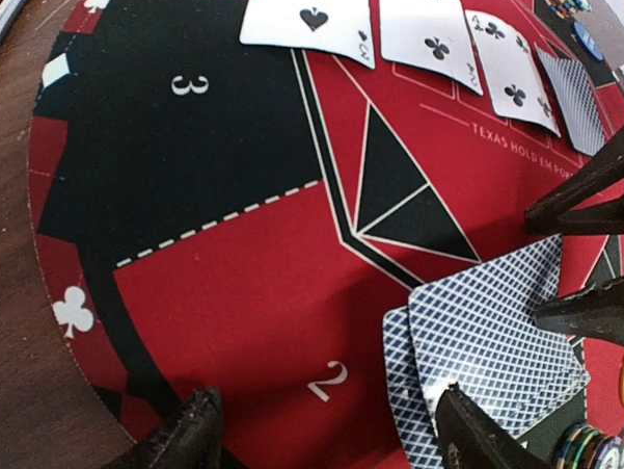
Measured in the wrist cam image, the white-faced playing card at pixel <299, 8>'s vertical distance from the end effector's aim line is 11.9 centimeters up.
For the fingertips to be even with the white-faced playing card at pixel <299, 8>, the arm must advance 10.0 centimeters.
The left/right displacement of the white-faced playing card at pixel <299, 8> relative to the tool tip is 1.5 centimeters left.
